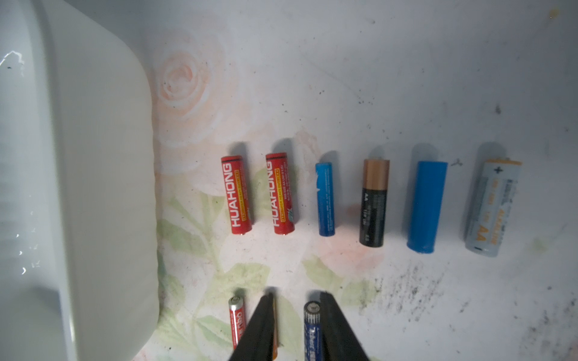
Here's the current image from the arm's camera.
Query: Looking at this photo, what's the depth of point [256, 141]?
1. 13.5 cm
2. 27.7 cm
Result: 1.
Query: What is the Euclidean distance between point [374, 58] and point [256, 141]?
1. 13.1 cm
2. 20.7 cm
3. 8.4 cm
Result: 3.
Query: is point [228, 336] closer than 40 cm to the camera
1. No
2. Yes
Result: 2.
